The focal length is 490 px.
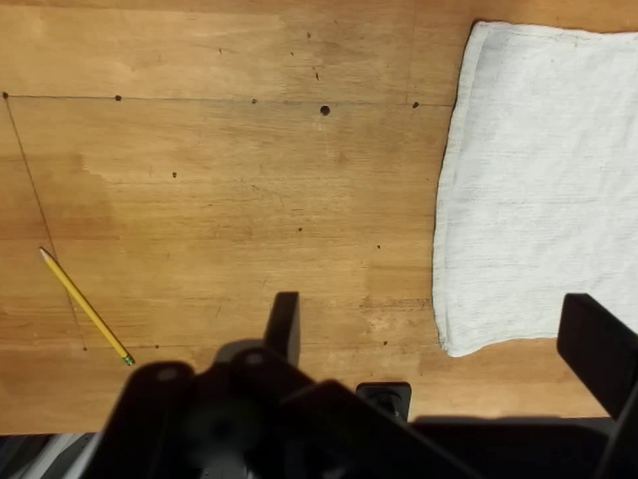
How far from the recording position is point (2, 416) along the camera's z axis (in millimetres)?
670

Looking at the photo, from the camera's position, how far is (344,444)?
8.1 centimetres

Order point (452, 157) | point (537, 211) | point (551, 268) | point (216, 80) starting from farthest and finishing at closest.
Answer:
point (551, 268)
point (537, 211)
point (452, 157)
point (216, 80)

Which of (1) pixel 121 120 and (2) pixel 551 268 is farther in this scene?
(2) pixel 551 268

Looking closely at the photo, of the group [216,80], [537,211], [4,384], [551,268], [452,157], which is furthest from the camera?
[4,384]

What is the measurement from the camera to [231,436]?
4.51 inches

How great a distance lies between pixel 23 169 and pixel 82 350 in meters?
0.236

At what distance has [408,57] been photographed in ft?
1.520

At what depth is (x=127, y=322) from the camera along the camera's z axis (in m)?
0.601

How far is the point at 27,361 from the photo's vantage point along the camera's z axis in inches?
24.63

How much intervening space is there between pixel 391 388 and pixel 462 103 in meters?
0.381

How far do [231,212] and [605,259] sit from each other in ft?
1.464

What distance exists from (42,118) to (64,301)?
218mm

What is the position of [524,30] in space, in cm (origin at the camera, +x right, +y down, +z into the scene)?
(19.4, -19.6, 45.2)

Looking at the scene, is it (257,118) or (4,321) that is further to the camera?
(4,321)

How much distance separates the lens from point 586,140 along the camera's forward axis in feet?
1.661

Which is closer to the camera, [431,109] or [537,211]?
[431,109]

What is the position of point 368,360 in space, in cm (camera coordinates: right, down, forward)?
(6.5, 15.9, 63.8)

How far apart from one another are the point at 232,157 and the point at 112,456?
1.447 feet

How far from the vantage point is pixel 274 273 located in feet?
1.875

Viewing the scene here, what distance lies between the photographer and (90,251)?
0.554 metres

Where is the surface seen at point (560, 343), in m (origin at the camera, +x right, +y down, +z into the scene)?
(0.079, 0.034, 0.156)

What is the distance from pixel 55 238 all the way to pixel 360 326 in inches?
14.28
